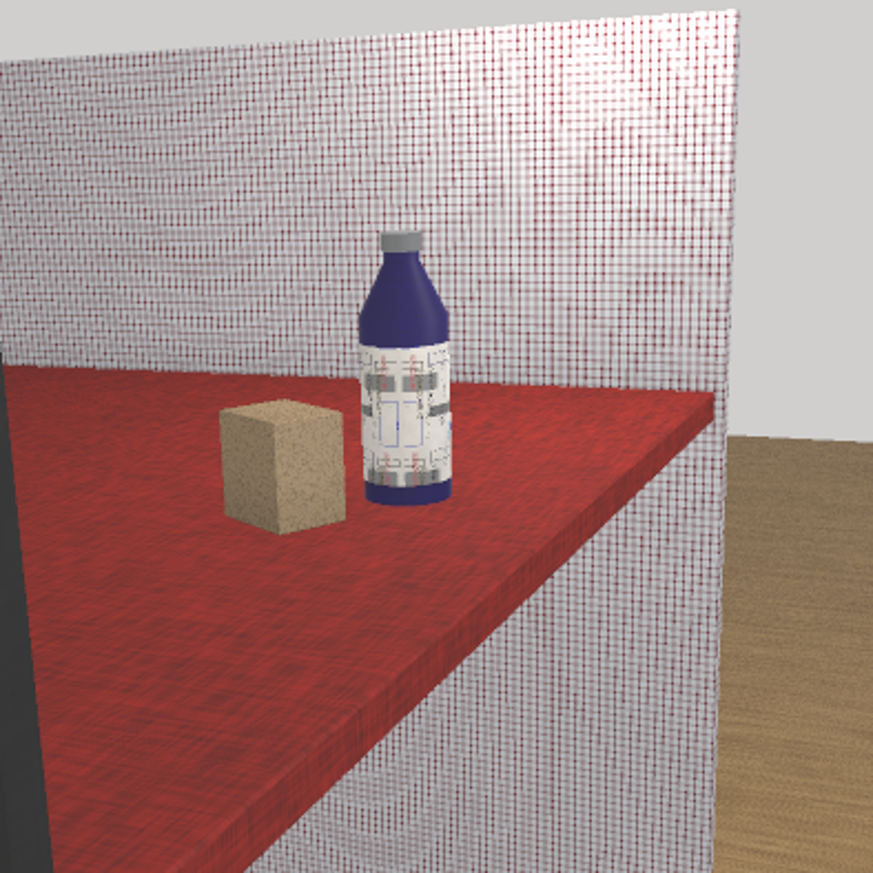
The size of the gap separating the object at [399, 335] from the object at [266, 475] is 44 millimetres.
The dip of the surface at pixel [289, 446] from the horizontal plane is 90°.
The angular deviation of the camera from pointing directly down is 78°.
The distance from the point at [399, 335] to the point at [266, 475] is 139 millimetres.
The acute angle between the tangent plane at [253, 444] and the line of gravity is 0°.
